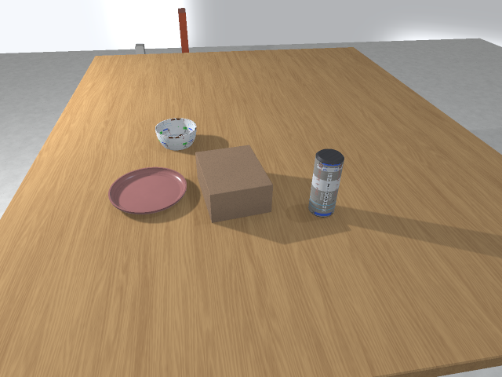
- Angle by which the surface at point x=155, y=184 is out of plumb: 90°
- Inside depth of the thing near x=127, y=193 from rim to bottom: 1.3 centimetres
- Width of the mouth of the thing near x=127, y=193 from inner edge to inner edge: 15.8 centimetres
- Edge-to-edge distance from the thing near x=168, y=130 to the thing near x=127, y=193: 9.7 centimetres
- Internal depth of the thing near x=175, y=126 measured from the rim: 4.2 centimetres
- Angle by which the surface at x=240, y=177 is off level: 0°
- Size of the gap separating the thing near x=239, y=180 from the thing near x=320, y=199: 7.7 centimetres
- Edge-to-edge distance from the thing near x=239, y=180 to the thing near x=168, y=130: 12.7 centimetres
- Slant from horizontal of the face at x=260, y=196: 90°
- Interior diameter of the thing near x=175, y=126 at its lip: 10.3 centimetres
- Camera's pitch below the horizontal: 36°
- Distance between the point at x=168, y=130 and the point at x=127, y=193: 27.1 centimetres
